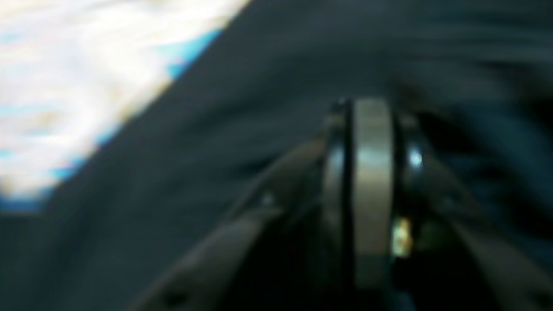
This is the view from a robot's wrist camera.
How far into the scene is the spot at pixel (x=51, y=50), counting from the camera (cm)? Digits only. 20.5
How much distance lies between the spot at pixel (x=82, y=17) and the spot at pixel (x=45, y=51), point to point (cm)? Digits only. 2.2
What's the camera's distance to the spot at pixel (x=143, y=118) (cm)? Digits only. 18.4
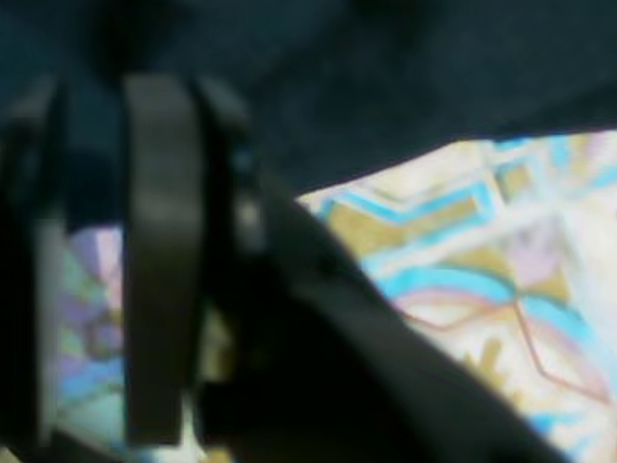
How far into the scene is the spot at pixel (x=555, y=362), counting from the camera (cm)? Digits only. 19.6
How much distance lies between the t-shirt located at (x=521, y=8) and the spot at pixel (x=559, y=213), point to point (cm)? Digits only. 4.4
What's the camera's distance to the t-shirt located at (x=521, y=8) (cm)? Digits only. 19.6
